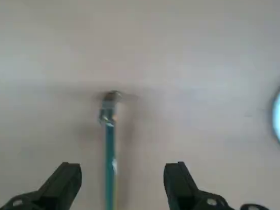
Along the viewing direction, how far away is the hammer near 110,168?
A. 0.67 m
B. 0.40 m
Answer: B. 0.40 m
camera to the spot at pixel 224,116 distance pls
A. 0.27 m
B. 0.40 m
Answer: B. 0.40 m
How far is it from the spot at pixel 202,180 over to the hammer near 110,168?
A. 0.40 m
B. 0.14 m
C. 0.19 m
D. 0.28 m
Answer: C. 0.19 m
what depth is the spot at pixel 54,106 at
A. 0.40 m
B. 0.18 m
Answer: A. 0.40 m
Report the depth value at the spot at pixel 268,33.
A. 0.38 m
B. 0.73 m
C. 0.20 m
D. 1.40 m
Answer: A. 0.38 m
Checking: how far is the spot at pixel 224,116 from the spot at pixel 229,140?
A. 0.03 m
B. 0.05 m
C. 0.08 m
Answer: B. 0.05 m
Camera-to-spot at pixel 11,19 range?
A. 0.58 m
B. 0.39 m
Answer: B. 0.39 m
Depth to the spot at pixel 229,140, please.
A. 0.40 m
B. 0.11 m
C. 0.06 m
D. 0.21 m
Answer: A. 0.40 m
